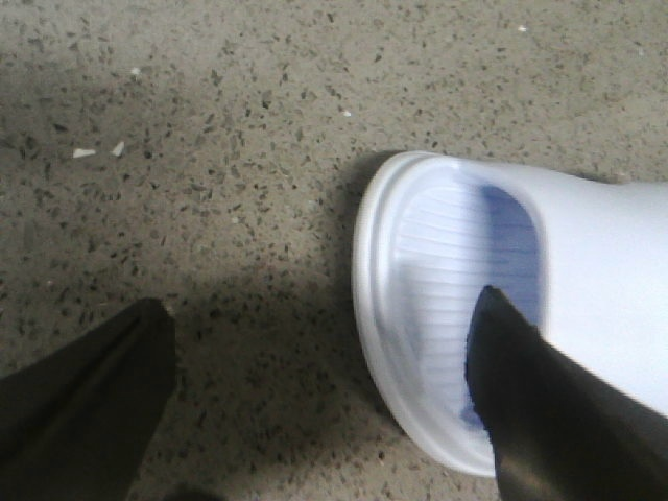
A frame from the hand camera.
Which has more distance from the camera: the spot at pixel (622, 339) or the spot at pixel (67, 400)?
The spot at pixel (622, 339)
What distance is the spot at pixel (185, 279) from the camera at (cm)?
13.9 centimeters
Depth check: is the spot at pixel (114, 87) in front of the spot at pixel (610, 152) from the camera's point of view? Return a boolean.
True
